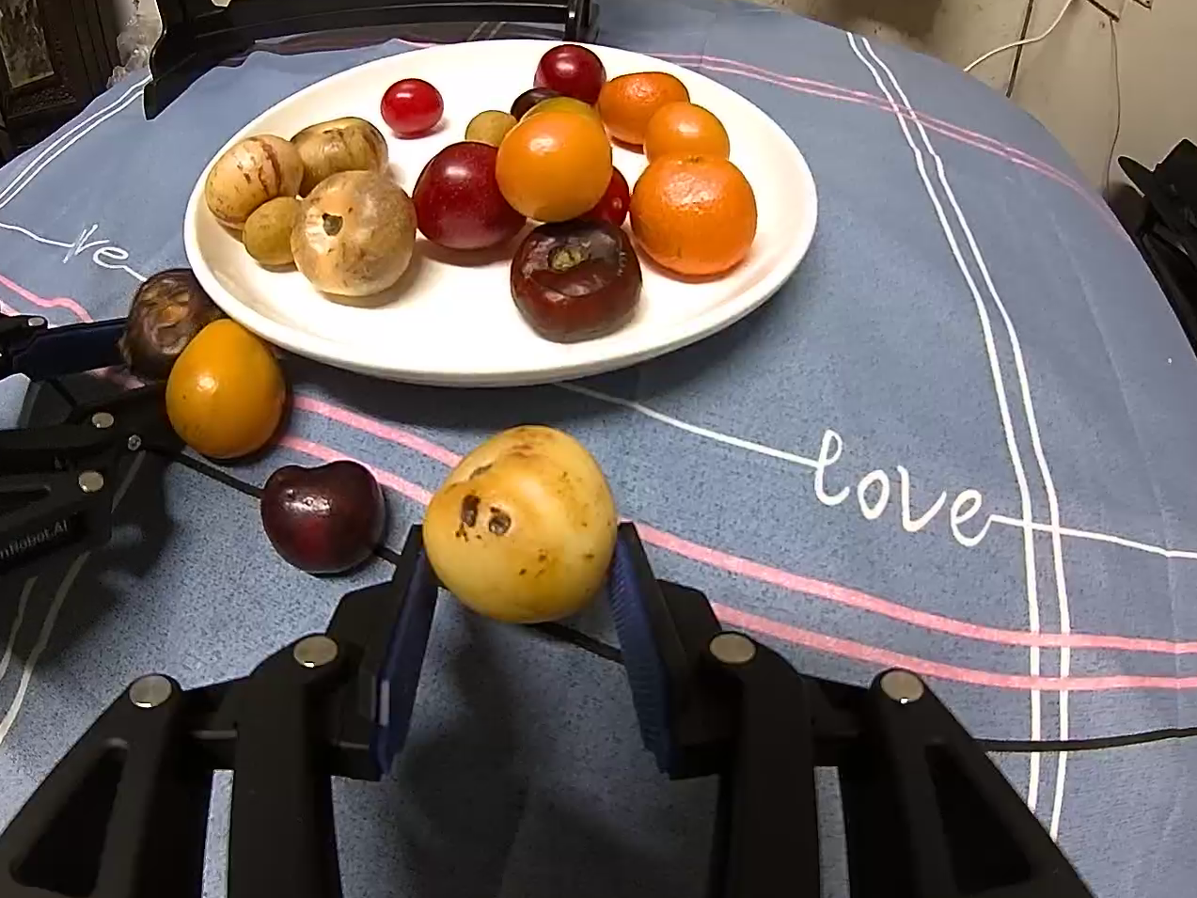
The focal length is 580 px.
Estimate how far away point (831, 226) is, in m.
0.217
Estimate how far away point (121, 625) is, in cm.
13.0
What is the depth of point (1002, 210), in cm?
22.4
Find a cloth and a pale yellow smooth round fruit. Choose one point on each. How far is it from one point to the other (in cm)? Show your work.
Cloth: pixel (959, 462), depth ≈ 14.8 cm
Pale yellow smooth round fruit: pixel (521, 526), depth ≈ 9.8 cm
Difference in the image plane ≈ 14.1 cm
Depth difference = 14.8 - 9.8 = 5.0 cm
Straight-line distance = √(difference in the image plane² + depth difference²) = √(14.1² + 5.0²) = 15.0 cm
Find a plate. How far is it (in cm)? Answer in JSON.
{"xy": [448, 326], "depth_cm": 18.7}
